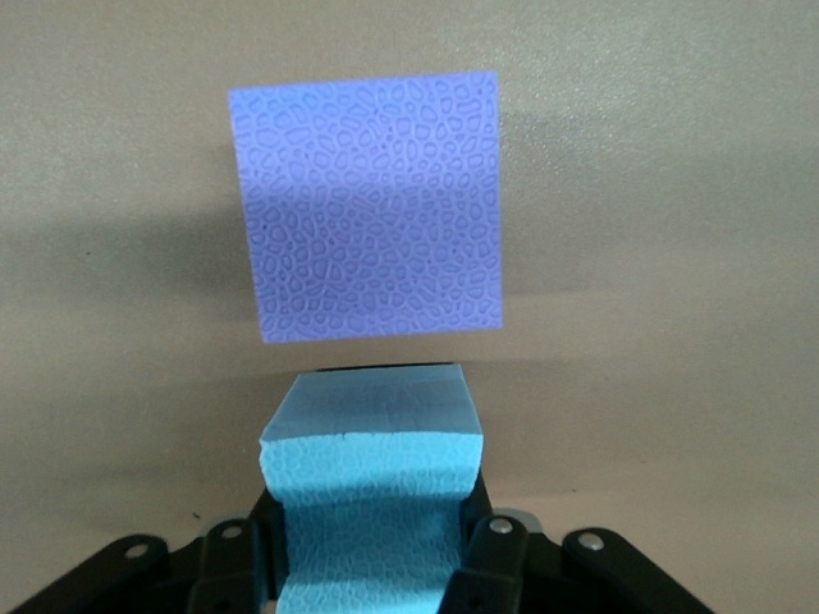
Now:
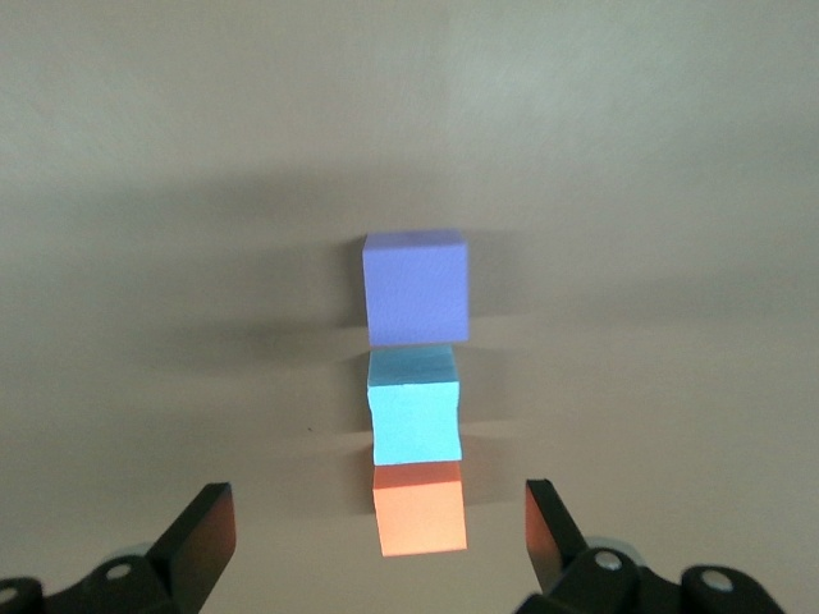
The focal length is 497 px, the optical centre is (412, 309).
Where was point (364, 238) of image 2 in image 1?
hidden
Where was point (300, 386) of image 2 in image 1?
[168, 440]
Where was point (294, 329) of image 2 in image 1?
[150, 327]
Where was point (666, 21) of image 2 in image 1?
out of view
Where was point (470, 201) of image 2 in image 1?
[491, 53]
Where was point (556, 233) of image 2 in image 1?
[667, 123]
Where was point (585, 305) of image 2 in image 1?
[722, 275]
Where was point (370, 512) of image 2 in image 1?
out of view
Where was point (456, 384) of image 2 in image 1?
[469, 441]
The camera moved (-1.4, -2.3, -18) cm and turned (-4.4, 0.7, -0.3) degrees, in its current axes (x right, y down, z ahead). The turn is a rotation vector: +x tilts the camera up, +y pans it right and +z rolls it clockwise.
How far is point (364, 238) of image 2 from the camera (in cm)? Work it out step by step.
Match in image 1: hidden, so can't triangulate
Depth ~ 34.1 cm
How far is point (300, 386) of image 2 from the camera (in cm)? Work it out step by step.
Match in image 1: (168, 440)
Lens distortion: small
Without the rotation = (168, 440) rotated by (4.4, -0.7, 0.3) degrees = (164, 399)
Parallax in x = 164 - 300 = -136 px
Pixels from centre = 164 - 412 = -248 px
Depth = (focal length * move right - pixels from centre * move ahead) / parallax = (497 * (-1.4) - (-248) * (-18)) / (-136) = (-695.8 - 4464) / (-136) = -5159.8 / (-136) = 37.9 cm
